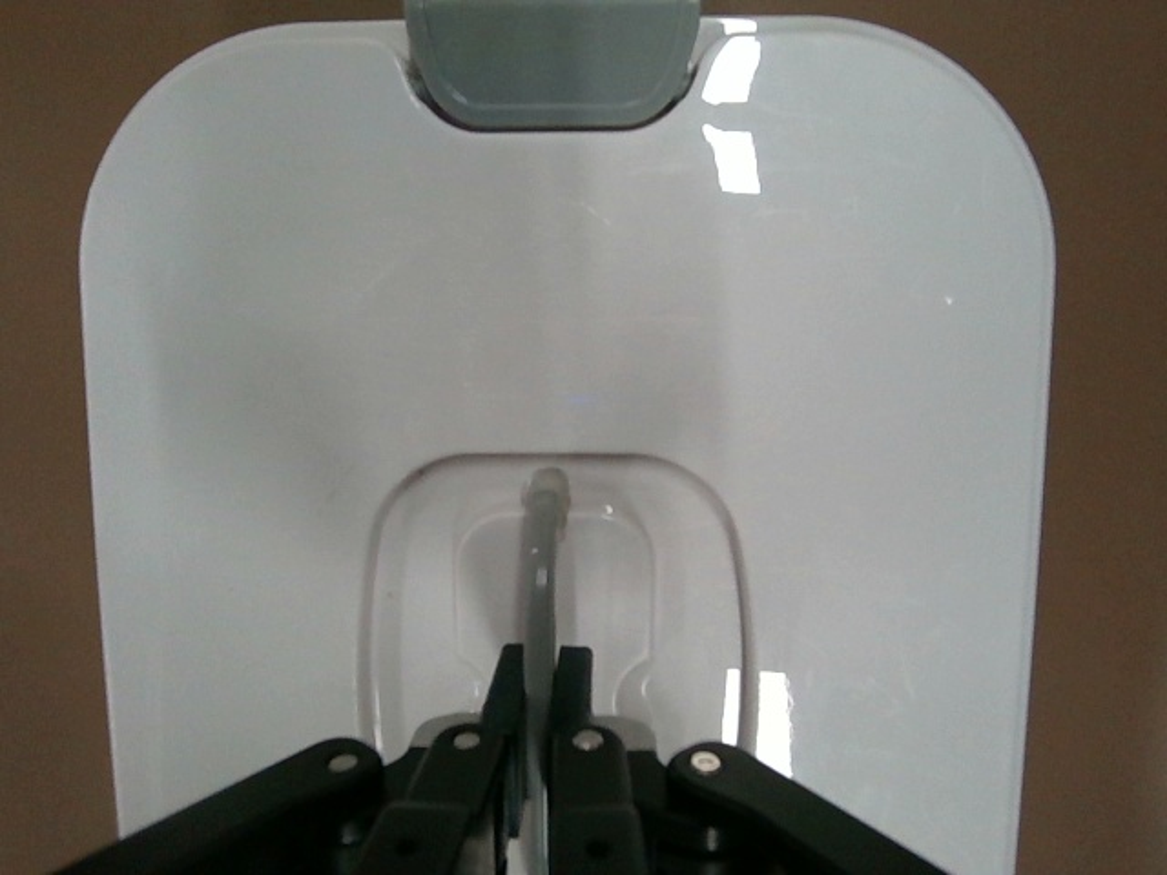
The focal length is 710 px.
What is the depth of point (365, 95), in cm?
15.3
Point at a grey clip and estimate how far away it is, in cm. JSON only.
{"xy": [549, 62], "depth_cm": 14.7}
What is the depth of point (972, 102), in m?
0.150
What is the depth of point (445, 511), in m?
0.167
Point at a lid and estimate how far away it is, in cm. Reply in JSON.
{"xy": [568, 274], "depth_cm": 15.7}
